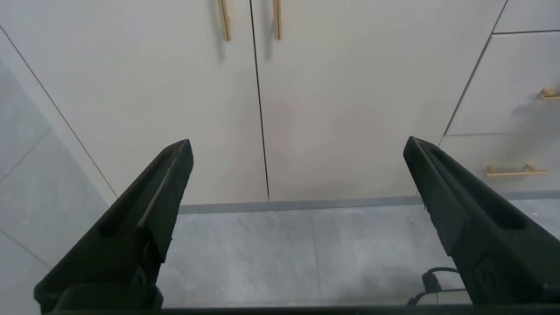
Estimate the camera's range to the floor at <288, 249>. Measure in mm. Around 781 millimeters
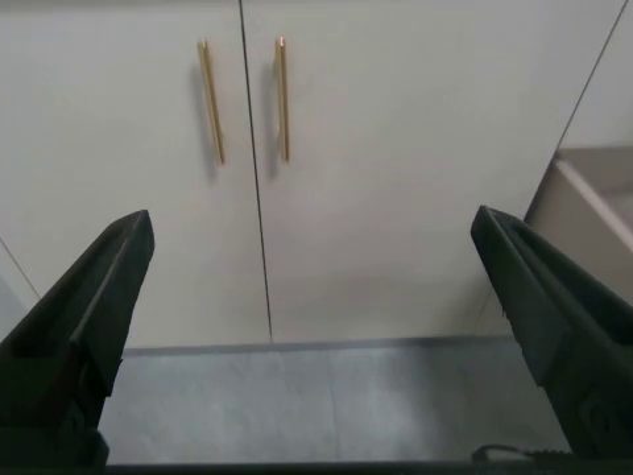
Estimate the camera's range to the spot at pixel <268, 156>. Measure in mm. Around 548 millimeters
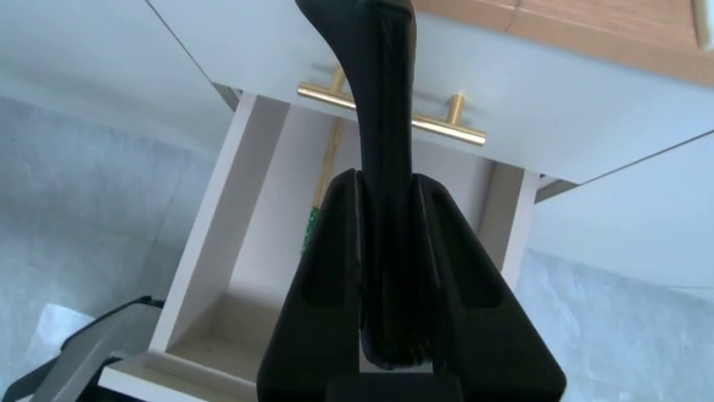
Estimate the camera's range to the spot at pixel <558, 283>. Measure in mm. Around 900 millimeters
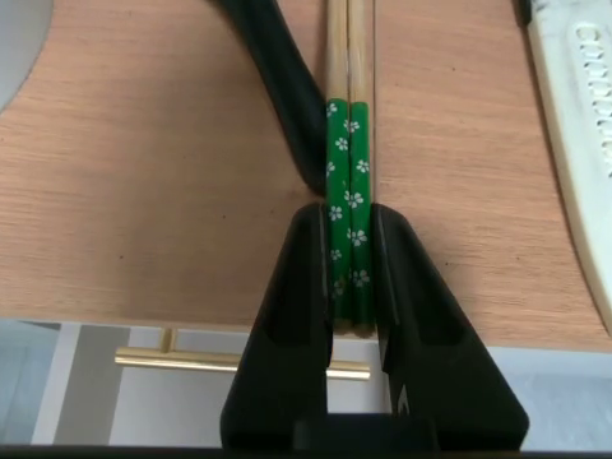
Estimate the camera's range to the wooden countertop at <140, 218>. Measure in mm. Around 153 millimeters
